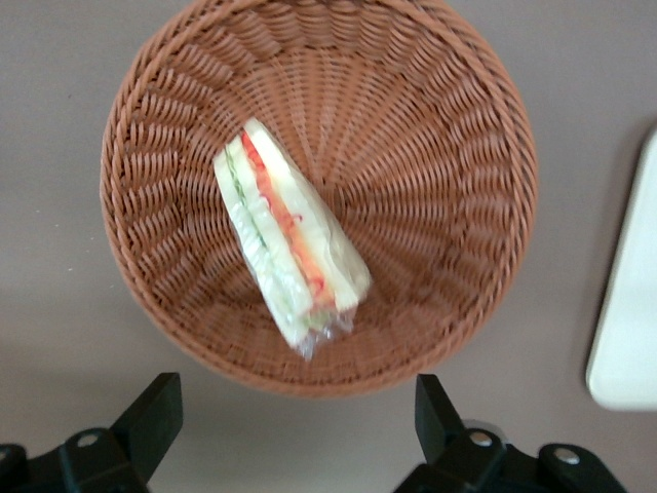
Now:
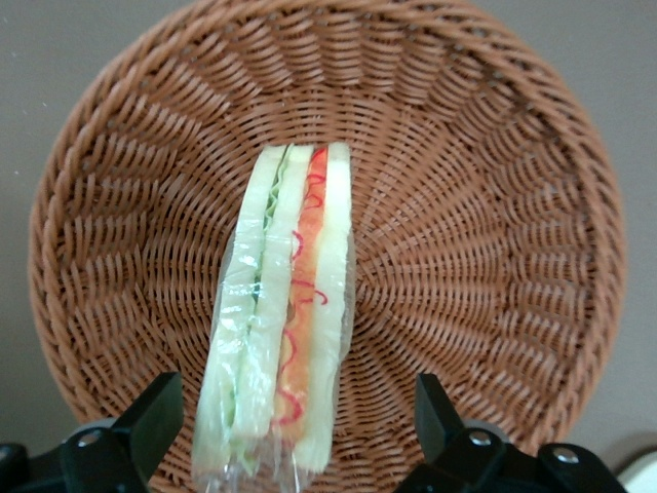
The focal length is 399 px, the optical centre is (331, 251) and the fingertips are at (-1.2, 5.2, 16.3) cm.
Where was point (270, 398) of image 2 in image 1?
[302, 289]
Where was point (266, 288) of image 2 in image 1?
[264, 235]
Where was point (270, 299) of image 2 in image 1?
[272, 239]
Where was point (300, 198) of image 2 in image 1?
[251, 173]
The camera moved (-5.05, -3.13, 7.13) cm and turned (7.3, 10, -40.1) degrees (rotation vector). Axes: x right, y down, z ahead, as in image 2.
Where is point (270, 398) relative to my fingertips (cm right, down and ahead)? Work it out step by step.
Same point in image 1: (302, 289)
Lens distortion: small
With the camera's turn undone = (302, 289) rotated by (-7.3, -10, 40.1) degrees = (198, 286)
Parallax in y = 286 - 398 = -112 px
Pixels from centre = 286 - 251 = 35 px
Depth = (focal length * move down - pixels from centre * move ahead) / parallax = (399 * (-3.13) - 35 * 7.13) / (-112) = (-1248.87 - 249.55) / (-112) = -1498.42 / (-112) = 13.4 cm
Right of the camera = (x - centre x) * depth / focal length = (270 - 331) * 13.4 / 399 = -2.0 cm
Down from the camera = (y - centre y) * depth / focal length = (398 - 251) * 13.4 / 399 = 4.9 cm
From the fingertips = (right, down, depth) - fingertips = (-2.0, 4.9, 13.4) - (-1.2, 5.2, 16.3) = (-0.8, -0.3, -2.9) cm
Between the fingers? maybe
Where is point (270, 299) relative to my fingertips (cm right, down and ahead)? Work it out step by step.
Same point in image 1: (272, 239)
Lens distortion: small
With the camera's turn undone = (272, 239) rotated by (-7.3, -10, 40.1) degrees = (209, 226)
Parallax in y = 226 - 299 = -73 px
Pixels from centre = 226 - 251 = -25 px
Depth = (focal length * move down - pixels from centre * move ahead) / parallax = (399 * (-3.13) - (-25) * 7.13) / (-73) = (-1248.87 - (-178.25)) / (-73) = -1070.62 / (-73) = 14.7 cm
Right of the camera = (x - centre x) * depth / focal length = (270 - 331) * 14.7 / 399 = -2.2 cm
Down from the camera = (y - centre y) * depth / focal length = (299 - 251) * 14.7 / 399 = 1.8 cm
From the fingertips = (right, down, depth) - fingertips = (-2.2, 1.8, 14.7) - (-1.2, 5.2, 16.3) = (-1.0, -3.4, -1.6) cm
Between the fingers? no
